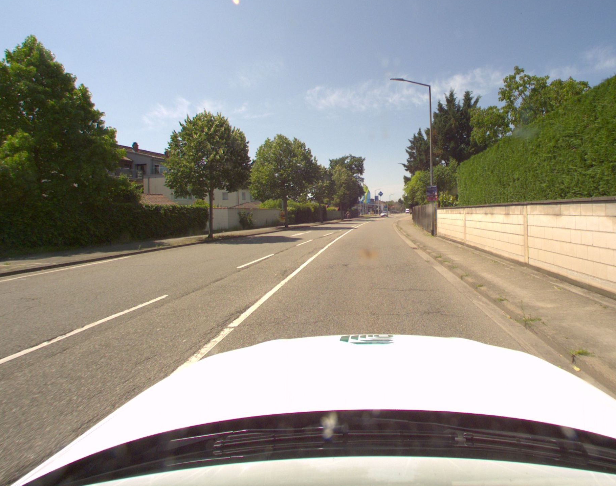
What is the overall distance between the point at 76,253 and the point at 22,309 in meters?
8.93

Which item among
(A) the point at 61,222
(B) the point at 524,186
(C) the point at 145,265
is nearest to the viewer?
(B) the point at 524,186

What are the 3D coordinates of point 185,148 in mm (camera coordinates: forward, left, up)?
(17954, 6144, 4917)

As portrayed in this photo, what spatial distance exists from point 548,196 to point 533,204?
3.32 ft

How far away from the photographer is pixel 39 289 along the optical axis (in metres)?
7.99

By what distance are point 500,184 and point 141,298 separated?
33.7ft

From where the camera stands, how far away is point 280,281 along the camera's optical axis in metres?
7.55

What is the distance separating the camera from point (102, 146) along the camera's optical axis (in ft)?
54.8

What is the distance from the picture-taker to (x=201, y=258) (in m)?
12.2

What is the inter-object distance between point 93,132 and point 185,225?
316 inches

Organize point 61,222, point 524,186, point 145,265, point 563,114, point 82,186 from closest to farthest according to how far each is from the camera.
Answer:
point 563,114 < point 524,186 < point 145,265 < point 61,222 < point 82,186

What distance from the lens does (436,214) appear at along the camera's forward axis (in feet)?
56.2

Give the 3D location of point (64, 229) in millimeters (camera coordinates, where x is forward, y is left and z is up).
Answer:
(16648, 10530, 687)

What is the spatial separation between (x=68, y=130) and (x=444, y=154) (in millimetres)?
30539

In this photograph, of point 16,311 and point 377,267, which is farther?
point 377,267

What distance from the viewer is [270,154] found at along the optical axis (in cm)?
2984

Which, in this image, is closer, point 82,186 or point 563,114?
point 563,114

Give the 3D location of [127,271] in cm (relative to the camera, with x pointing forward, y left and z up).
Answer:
(984, 469, -70)

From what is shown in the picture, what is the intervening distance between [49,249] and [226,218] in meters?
14.3

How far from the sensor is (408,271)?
26.5ft

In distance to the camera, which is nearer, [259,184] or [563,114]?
[563,114]

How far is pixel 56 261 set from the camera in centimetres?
1202

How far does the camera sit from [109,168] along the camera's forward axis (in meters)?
18.8
